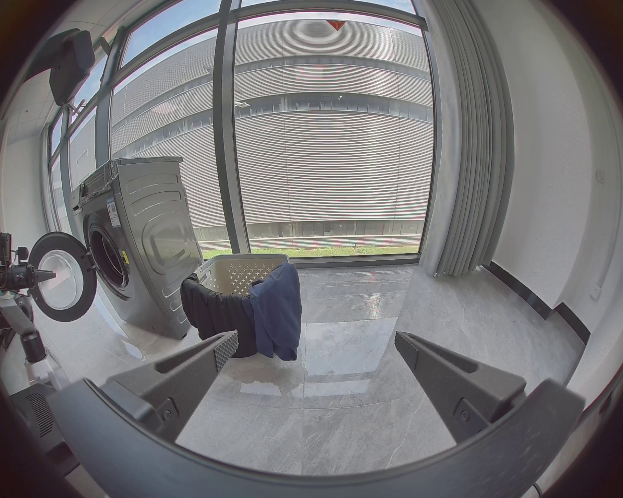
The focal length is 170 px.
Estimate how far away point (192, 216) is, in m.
1.180
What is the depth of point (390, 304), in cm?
88.1
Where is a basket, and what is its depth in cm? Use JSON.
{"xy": [228, 274], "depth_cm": 76.0}
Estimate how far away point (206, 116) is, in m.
0.854
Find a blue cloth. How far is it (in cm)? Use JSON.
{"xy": [273, 308], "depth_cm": 48.6}
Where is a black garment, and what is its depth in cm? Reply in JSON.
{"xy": [213, 312], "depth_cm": 50.8}
